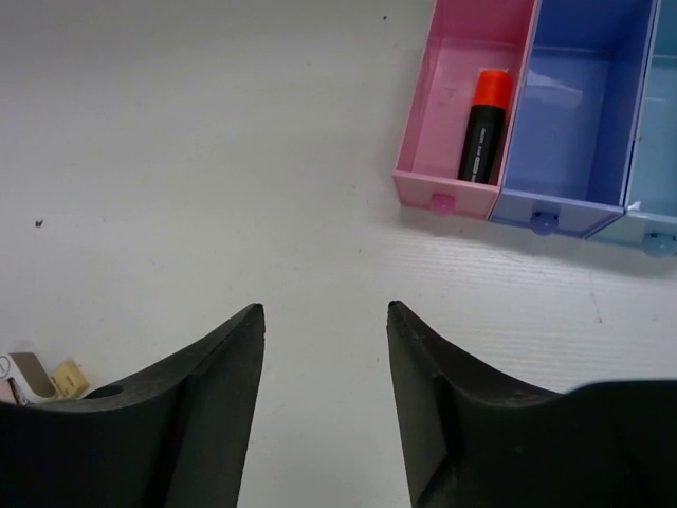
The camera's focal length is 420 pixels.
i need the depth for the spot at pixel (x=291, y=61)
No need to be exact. 42 centimetres
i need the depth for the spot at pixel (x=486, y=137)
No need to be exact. 34 centimetres
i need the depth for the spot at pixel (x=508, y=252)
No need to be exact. 34 centimetres
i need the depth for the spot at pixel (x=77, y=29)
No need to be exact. 49 centimetres
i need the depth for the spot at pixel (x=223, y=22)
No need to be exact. 44 centimetres
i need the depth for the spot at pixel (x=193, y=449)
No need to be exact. 8 centimetres
